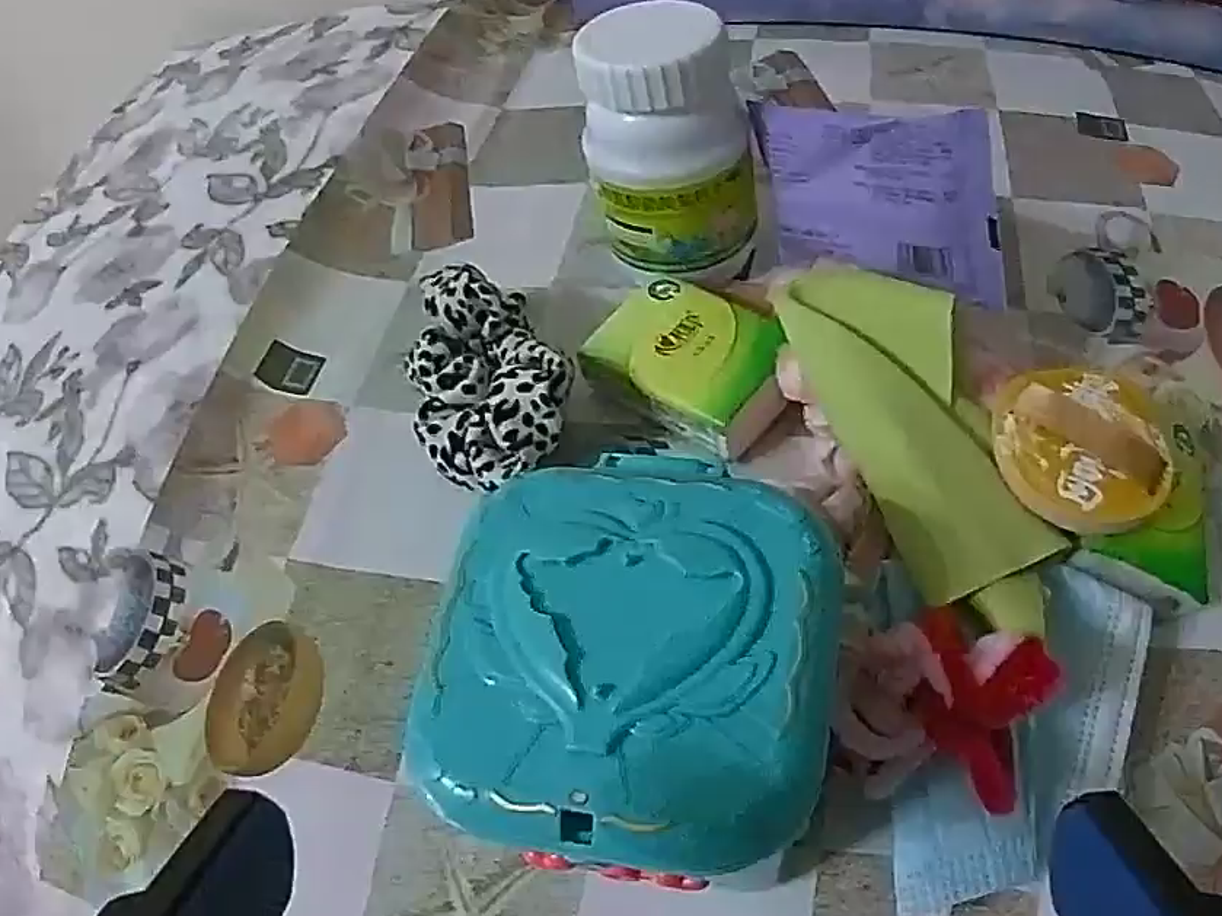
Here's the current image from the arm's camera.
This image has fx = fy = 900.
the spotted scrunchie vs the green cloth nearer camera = the green cloth
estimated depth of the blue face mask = 21.4 centimeters
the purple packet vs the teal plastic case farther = the purple packet
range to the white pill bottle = 27.4 centimeters
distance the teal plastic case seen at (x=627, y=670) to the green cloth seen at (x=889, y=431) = 10.3 centimeters
